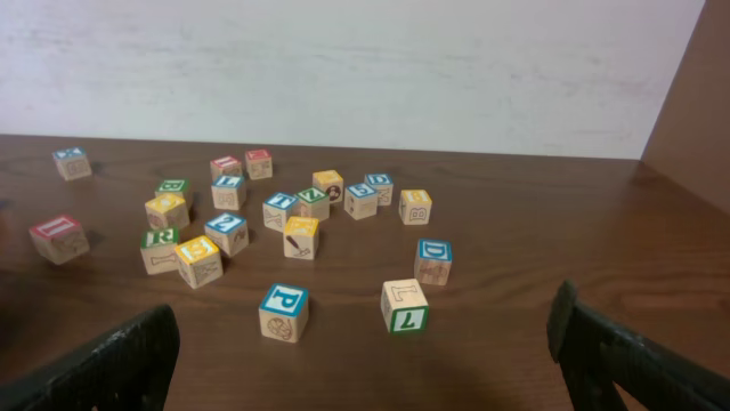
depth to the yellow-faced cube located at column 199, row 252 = 321mm
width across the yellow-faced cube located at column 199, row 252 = 36mm
